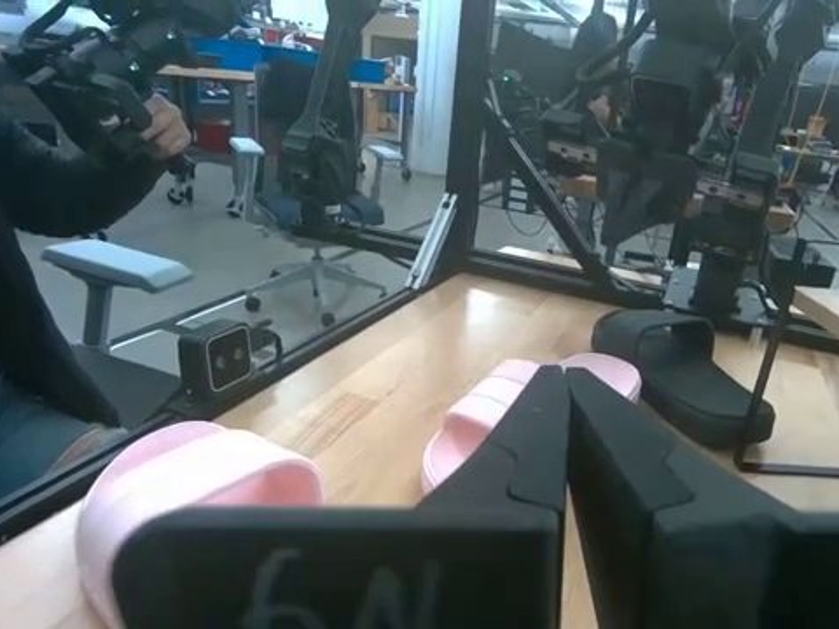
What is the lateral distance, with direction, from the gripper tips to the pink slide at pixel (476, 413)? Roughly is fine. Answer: left: 1 inch
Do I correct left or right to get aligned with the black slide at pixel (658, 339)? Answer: right
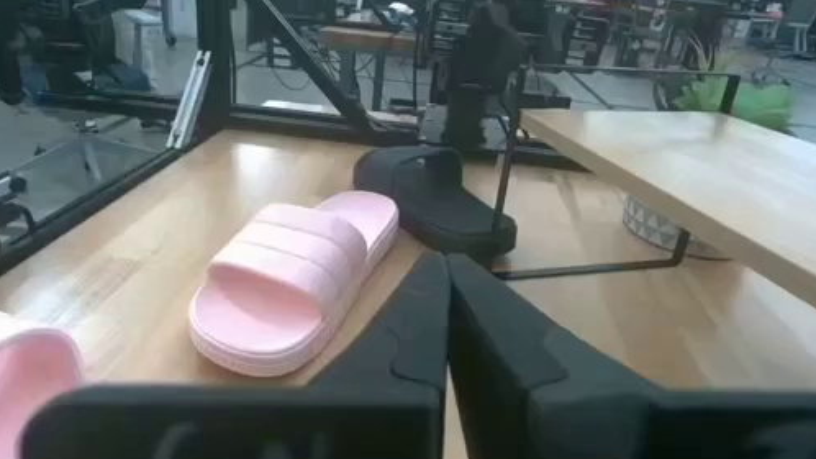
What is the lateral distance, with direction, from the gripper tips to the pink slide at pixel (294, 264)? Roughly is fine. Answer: left: 3 inches
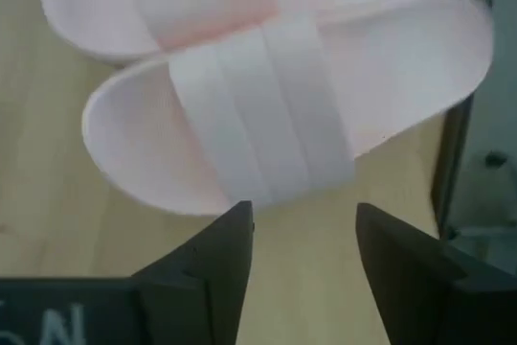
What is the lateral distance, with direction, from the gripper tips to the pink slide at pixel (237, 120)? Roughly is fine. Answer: left: 1 inch
